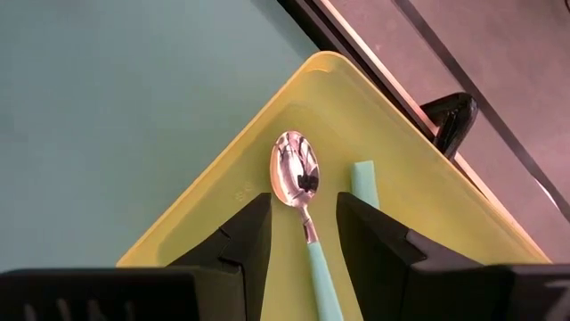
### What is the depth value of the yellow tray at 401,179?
24.0 centimetres

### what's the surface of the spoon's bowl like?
smooth, shiny and reflective

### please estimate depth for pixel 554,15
165.2 centimetres

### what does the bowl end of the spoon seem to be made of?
it looks like it's made of metal.

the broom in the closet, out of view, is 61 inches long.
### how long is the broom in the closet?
the broom is 61 inches long.

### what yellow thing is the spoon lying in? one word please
tray

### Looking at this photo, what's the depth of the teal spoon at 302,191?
19.4 centimetres

